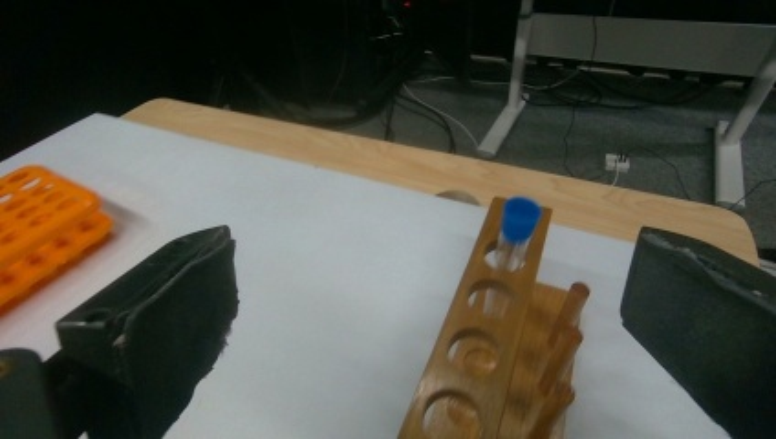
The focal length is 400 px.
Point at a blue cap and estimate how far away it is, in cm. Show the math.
Pixel: (520, 207)
Edge pixels: (508, 237), (528, 198)
Apparent span = sqrt((528 - 508)**2 + (237 - 198)**2) = 44 px
True span ~ 2.0 cm
Distance from the camera = focal length * true span / apparent span = 400 * 2.0 / 44 = 18.2 cm
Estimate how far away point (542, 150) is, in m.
1.481
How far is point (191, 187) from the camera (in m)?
0.427
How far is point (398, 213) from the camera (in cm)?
36.9
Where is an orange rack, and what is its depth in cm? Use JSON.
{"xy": [55, 224], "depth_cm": 32.8}
